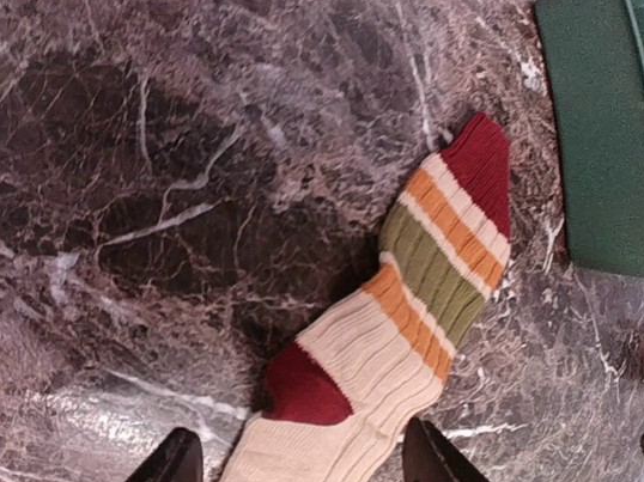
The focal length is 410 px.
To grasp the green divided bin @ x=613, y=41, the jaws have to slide right.
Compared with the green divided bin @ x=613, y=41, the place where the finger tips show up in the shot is lower.
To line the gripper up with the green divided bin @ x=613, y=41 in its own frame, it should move 21 centimeters to the right and 12 centimeters up.
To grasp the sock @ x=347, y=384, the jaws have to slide right.
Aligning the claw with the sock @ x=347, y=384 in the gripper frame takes 2 centimeters to the right and 5 centimeters down.
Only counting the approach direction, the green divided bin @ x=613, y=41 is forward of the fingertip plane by 16 centimeters.
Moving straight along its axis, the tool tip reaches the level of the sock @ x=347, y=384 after 7 centimeters.
